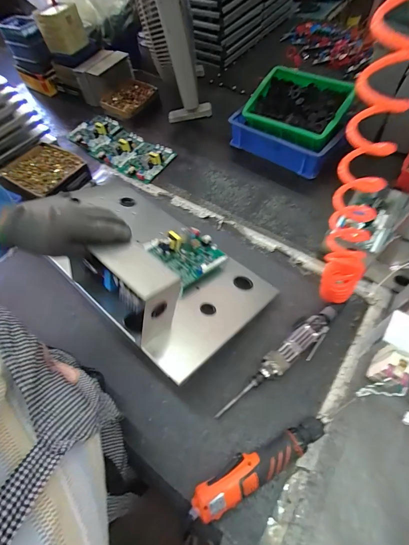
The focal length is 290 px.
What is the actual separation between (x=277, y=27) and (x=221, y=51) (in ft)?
0.946

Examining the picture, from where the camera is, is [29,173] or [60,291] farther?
[29,173]

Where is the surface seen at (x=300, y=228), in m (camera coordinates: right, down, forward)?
(0.243, -0.112, 0.733)

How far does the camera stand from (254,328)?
58.7cm

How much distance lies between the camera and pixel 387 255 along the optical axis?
0.566 metres

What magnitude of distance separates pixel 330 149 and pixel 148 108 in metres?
0.720

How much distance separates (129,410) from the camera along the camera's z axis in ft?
1.771

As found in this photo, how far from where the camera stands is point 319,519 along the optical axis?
0.432 m

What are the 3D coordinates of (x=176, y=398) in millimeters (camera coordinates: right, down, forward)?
(-53, 235, 544)

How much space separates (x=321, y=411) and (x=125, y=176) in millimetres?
802

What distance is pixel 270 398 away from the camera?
0.523 meters

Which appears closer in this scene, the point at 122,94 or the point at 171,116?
the point at 171,116

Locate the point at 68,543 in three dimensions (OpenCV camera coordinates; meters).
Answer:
(-0.092, 0.182, 0.195)

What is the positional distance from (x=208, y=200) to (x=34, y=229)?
0.503 meters

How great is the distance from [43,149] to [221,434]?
3.289 ft

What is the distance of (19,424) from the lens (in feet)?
0.796

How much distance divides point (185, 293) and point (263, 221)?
332 mm

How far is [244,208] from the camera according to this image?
2.532 ft

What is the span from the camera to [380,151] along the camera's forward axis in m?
0.362

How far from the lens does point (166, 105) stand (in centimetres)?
115.8

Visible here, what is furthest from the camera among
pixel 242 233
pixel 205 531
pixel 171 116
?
pixel 171 116

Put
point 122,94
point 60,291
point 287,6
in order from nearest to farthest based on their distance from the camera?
point 60,291, point 122,94, point 287,6

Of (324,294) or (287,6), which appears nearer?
(324,294)
